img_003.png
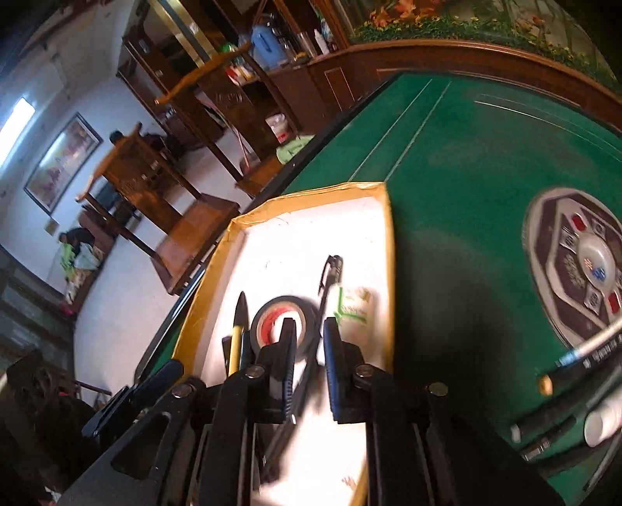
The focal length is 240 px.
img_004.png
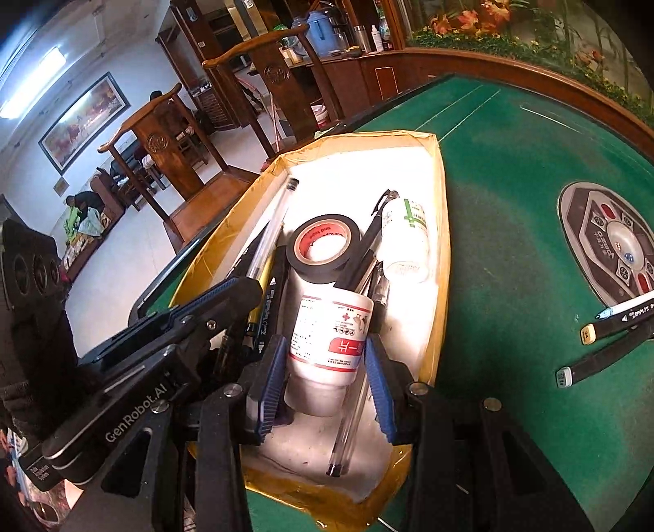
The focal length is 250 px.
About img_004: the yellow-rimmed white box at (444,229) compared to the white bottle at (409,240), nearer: yellow-rimmed white box
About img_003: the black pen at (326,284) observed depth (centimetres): 19.9
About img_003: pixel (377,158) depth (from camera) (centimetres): 28.2
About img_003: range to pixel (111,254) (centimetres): 305.5
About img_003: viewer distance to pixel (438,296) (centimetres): 16.9
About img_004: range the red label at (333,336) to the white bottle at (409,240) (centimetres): 8.5
